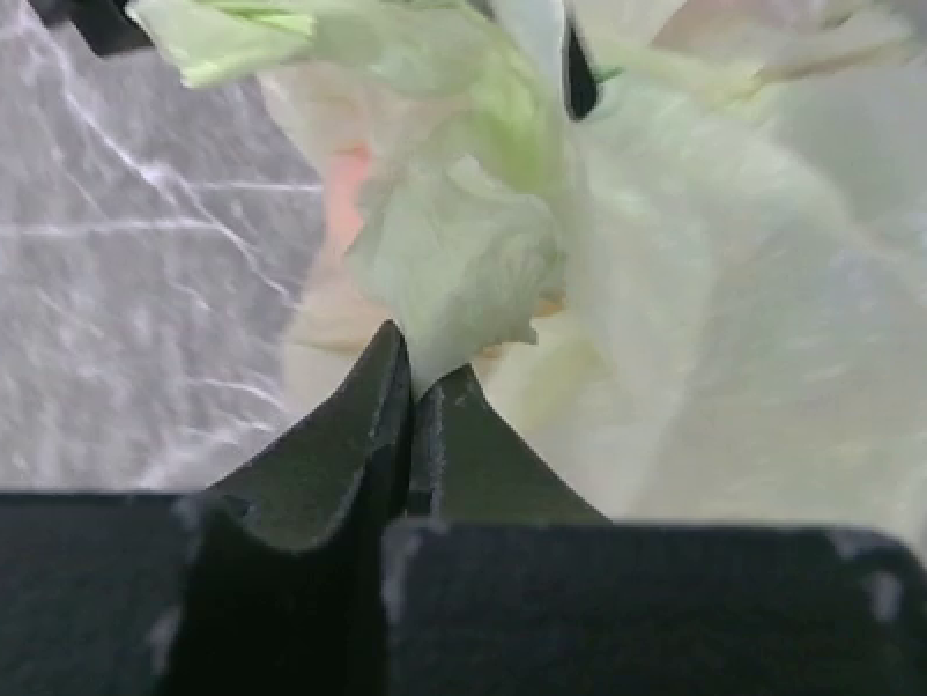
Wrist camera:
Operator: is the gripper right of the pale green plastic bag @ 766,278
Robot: no
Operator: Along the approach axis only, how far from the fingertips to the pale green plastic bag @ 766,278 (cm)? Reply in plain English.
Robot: Around 6.2 cm to go.
